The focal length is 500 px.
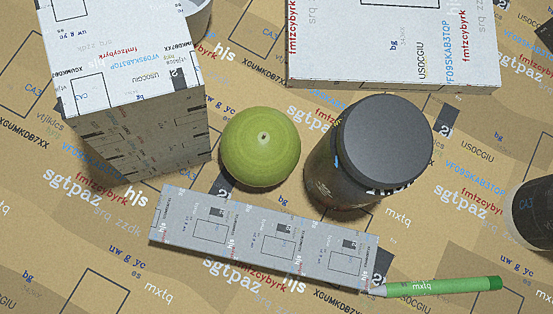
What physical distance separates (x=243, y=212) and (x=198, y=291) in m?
0.08

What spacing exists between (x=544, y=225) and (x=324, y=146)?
0.20 metres

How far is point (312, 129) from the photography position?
46.0 centimetres

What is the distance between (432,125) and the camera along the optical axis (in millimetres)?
474

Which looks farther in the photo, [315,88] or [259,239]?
[315,88]

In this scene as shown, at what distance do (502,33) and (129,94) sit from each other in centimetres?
40.7

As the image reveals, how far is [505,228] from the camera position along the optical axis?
0.46m

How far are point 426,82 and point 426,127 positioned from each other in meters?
0.14

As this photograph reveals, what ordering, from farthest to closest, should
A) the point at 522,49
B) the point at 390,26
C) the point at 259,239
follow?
the point at 522,49 → the point at 390,26 → the point at 259,239

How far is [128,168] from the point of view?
0.38 metres

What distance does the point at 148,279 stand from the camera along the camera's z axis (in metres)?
0.42

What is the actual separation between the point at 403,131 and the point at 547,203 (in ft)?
0.54

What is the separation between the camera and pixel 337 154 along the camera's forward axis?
0.33m

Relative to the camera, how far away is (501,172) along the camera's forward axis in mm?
471

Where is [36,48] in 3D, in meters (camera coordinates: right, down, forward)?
(-0.216, -0.098, 0.448)

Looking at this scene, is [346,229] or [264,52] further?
[264,52]

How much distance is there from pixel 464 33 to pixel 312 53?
14.9 centimetres

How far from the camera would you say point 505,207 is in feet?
1.51

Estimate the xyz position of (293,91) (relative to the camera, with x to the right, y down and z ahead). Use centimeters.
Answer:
(1.6, -6.1, 46.6)

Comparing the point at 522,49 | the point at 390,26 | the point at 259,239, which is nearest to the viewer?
the point at 259,239

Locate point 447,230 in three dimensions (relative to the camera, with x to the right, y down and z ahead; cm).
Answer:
(15.7, 6.7, 45.4)

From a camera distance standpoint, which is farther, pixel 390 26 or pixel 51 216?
pixel 390 26

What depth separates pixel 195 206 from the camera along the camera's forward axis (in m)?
0.40
